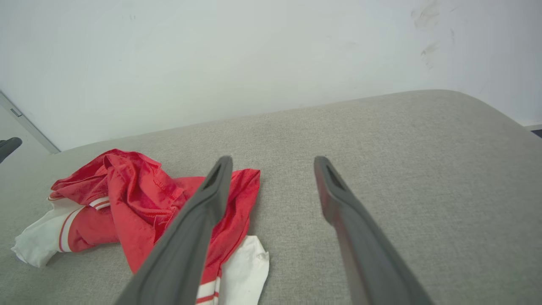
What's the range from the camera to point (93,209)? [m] Around 0.266 m.
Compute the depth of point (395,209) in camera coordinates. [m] About 0.217 m.
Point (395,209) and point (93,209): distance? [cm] Just about 37.3 cm.
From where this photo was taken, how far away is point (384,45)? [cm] Close to 52.8 cm.
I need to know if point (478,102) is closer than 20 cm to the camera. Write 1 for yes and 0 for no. 0
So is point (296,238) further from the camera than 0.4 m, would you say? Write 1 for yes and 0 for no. 0
